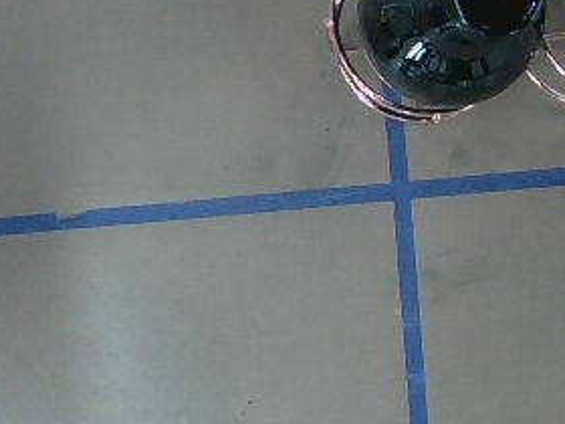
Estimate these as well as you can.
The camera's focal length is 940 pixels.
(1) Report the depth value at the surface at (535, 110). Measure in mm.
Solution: 506
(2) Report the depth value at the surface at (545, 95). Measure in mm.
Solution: 505
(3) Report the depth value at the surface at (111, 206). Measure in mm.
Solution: 526
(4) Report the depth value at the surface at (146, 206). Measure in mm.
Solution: 525
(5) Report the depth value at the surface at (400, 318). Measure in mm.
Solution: 517
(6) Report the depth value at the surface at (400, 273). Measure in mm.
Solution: 516
